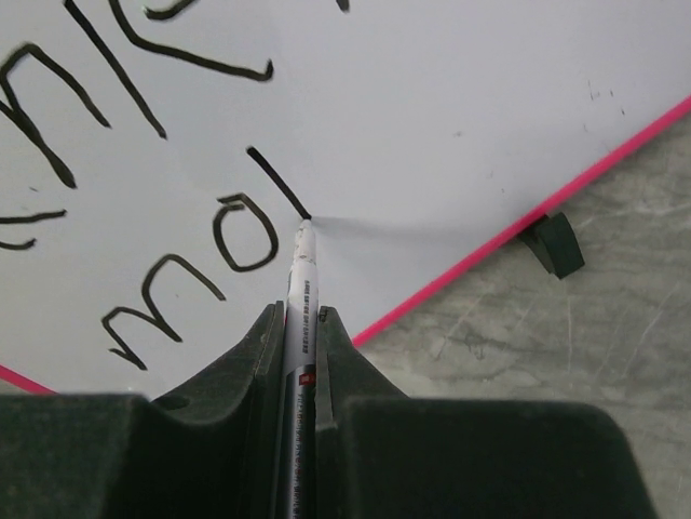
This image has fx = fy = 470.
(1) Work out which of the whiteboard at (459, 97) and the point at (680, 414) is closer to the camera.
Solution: whiteboard at (459, 97)
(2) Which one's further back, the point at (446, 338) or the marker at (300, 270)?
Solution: point at (446, 338)
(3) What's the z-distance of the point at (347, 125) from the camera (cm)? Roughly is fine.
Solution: 17
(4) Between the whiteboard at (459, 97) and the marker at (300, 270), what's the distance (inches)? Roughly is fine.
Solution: 3
